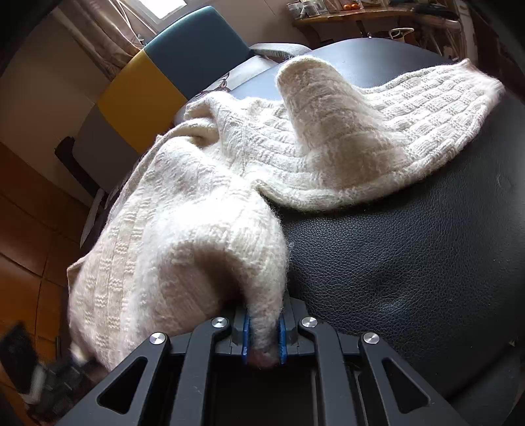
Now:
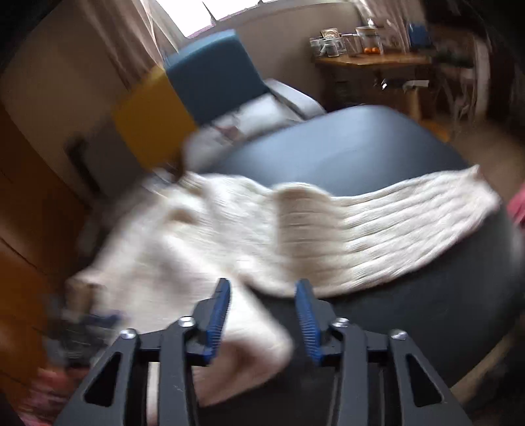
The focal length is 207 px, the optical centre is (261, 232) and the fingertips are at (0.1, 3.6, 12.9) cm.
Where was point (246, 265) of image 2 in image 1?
[268, 175]
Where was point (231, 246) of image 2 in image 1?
[247, 156]
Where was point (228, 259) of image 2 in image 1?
[246, 171]
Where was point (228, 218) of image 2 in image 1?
[238, 124]
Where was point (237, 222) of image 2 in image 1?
[248, 128]
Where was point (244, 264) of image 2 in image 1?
[266, 175]
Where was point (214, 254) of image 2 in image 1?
[230, 166]
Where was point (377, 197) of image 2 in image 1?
[388, 88]
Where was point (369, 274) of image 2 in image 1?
[432, 149]
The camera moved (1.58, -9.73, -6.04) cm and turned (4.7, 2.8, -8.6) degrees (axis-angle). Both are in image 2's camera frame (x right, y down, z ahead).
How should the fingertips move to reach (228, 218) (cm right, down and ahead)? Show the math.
Same point in image 1: (238, 124)
Lens distortion: too large to triangulate
Depth ≈ 34.0 cm
Right of the camera = (x − centre x) × depth / focal length = (228 − 261) × 34.0 / 207 = -5.4 cm
Down from the camera = (y − centre y) × depth / focal length = (218 − 232) × 34.0 / 207 = -2.3 cm
From the fingertips = (right, down, depth) − fingertips = (-5.4, -2.3, 34.0) − (0.1, 3.6, 12.9) = (-5.5, -5.9, 21.1) cm
Would closing now pinch that exact spot? no
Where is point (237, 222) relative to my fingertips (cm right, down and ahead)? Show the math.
Same point in image 1: (248, 128)
Lens distortion: too large to triangulate
Depth ≈ 33.0 cm
Right of the camera = (x − centre x) × depth / focal length = (237 − 261) × 33.0 / 207 = -3.8 cm
Down from the camera = (y − centre y) × depth / focal length = (222 − 232) × 33.0 / 207 = -1.6 cm
From the fingertips = (right, down, depth) − fingertips = (-3.8, -1.6, 33.0) − (0.1, 3.6, 12.9) = (-3.9, -5.2, 20.1) cm
Would closing now pinch that exact spot? no
